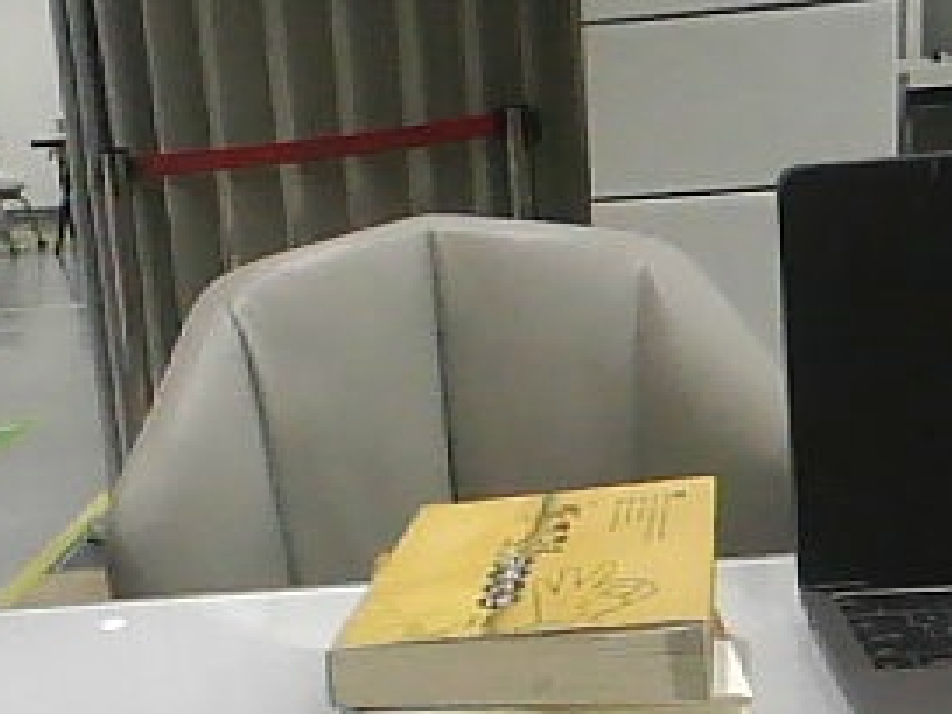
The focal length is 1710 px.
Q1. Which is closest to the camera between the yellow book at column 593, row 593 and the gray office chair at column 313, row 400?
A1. the yellow book

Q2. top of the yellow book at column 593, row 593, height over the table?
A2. 7cm

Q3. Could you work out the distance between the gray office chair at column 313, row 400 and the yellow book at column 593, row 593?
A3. 56cm

